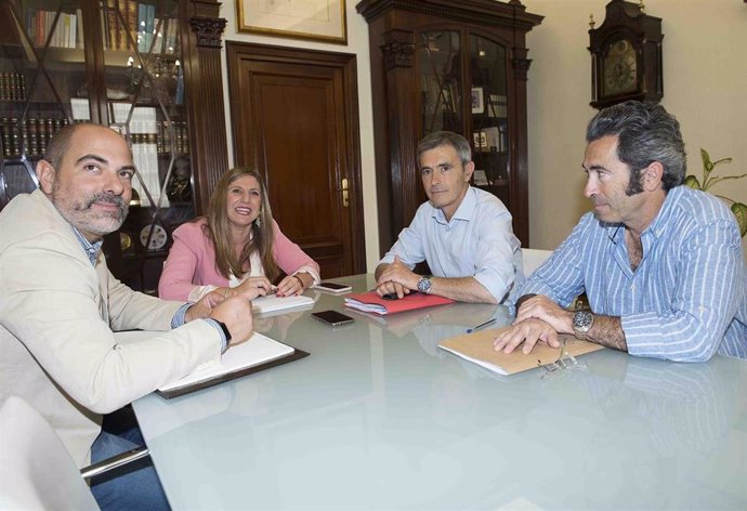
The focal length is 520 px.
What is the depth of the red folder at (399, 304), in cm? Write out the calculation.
Endpoints: (345, 299), (453, 302)
True size ≈ 34.3 cm
Size in the image = √((453 - 345)² + (302 - 299)²) = 108 px
Distance from the camera = focal length · true size / size in the image = 520 · 34.3 / 108 = 165.1 cm
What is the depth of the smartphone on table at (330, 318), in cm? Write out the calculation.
Endpoints: (313, 312), (350, 323)
True size ≈ 11.1 cm
Size in the image = √((350 - 313)² + (323 - 312)²) = 39 px
Distance from the camera = focal length · true size / size in the image = 520 · 11.1 / 39 = 148.0 cm
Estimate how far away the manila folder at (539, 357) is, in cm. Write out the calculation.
Endpoints: (438, 346), (603, 348)
True size ≈ 35.2 cm
Size in the image = √((603 - 438)² + (348 - 346)²) = 165 px
Distance from the camera = focal length · true size / size in the image = 520 · 35.2 / 165 = 110.9 cm
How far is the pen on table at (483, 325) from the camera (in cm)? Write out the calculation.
Endpoints: (467, 333), (496, 319)
True size ≈ 8.6 cm
Size in the image = √((496 - 467)² + (333 - 319)²) = 32 px
Distance from the camera = focal length · true size / size in the image = 520 · 8.6 / 32 = 139.8 cm
